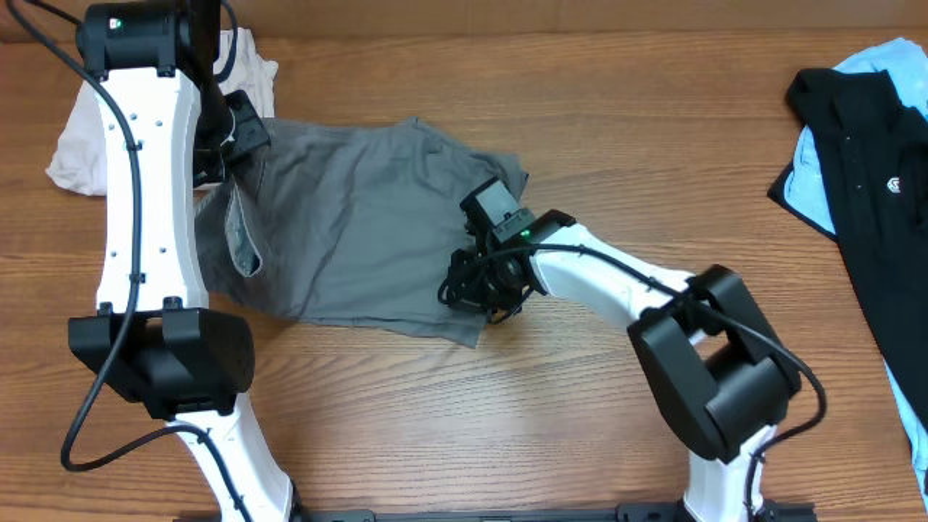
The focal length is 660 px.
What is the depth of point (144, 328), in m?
0.526
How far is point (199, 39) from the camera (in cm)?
51.6
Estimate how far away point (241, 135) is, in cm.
66.3
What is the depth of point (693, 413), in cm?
48.1
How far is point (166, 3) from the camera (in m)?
0.493
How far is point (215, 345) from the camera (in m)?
0.472
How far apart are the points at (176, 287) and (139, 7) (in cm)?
21.3
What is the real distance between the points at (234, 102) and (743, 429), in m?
0.556
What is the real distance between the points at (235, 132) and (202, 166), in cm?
4.6
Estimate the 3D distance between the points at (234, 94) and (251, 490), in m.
0.390
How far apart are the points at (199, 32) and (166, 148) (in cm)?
10.7
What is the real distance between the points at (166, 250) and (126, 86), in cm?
12.5
